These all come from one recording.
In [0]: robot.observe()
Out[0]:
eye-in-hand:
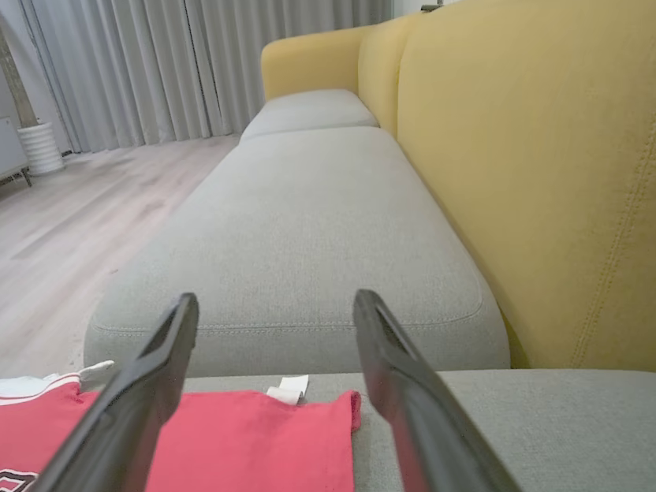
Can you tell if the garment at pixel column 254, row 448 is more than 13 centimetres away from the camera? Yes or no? Yes
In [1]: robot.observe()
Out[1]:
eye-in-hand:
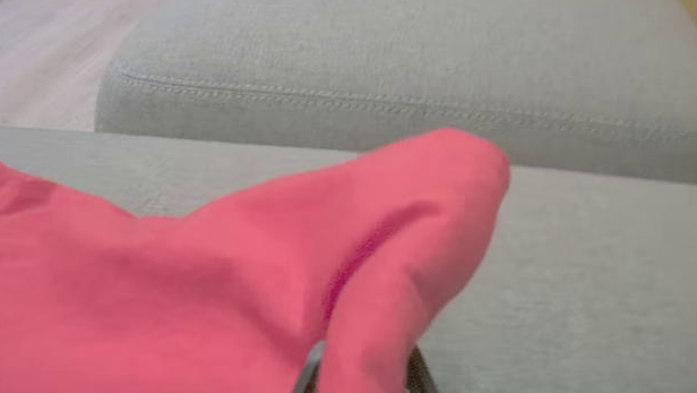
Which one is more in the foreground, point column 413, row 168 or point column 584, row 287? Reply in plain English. Point column 413, row 168 is nearer the lens.
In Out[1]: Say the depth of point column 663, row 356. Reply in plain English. About 18 centimetres.
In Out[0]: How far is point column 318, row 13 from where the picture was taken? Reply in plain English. 309 centimetres, roughly.
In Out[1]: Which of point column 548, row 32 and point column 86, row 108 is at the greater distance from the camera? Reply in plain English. Point column 86, row 108 is more distant.
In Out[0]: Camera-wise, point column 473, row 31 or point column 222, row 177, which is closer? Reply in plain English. The nearer one is point column 473, row 31.
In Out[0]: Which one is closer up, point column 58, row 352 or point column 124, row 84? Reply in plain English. Closer: point column 58, row 352
